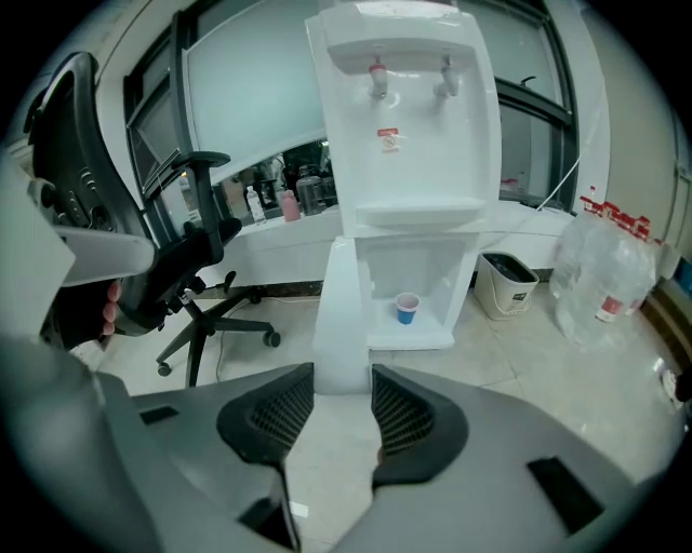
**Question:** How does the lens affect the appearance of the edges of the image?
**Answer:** The wide-angle lens curves the scene and leaves the corners dark.

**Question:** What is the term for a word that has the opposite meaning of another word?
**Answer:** An antonym

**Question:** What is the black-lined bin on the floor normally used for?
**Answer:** Holding rubbish

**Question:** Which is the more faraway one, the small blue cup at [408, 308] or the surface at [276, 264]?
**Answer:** It's the surface at [276, 264].

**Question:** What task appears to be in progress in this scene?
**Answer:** The gripper appears to be picking up or placing an item at the white appliance.

